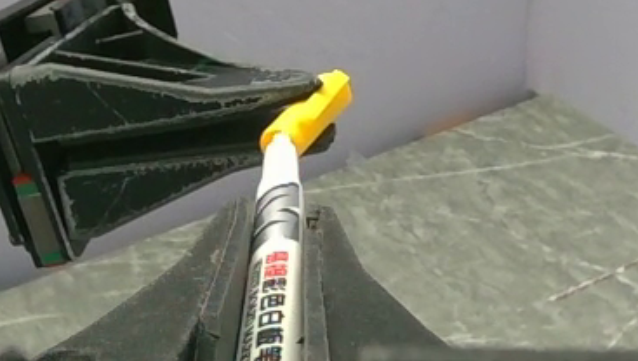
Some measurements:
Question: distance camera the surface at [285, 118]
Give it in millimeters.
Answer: That's 194 millimeters.

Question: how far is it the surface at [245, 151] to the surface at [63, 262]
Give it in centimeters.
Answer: Looks like 6.7 centimeters.

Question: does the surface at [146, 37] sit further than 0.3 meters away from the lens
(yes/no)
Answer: No

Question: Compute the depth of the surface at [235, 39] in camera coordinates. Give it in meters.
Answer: It's roughly 0.756 meters from the lens.

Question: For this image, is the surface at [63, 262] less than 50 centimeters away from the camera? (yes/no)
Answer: Yes

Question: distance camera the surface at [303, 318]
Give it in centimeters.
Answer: The surface at [303, 318] sits about 10.1 centimeters away.

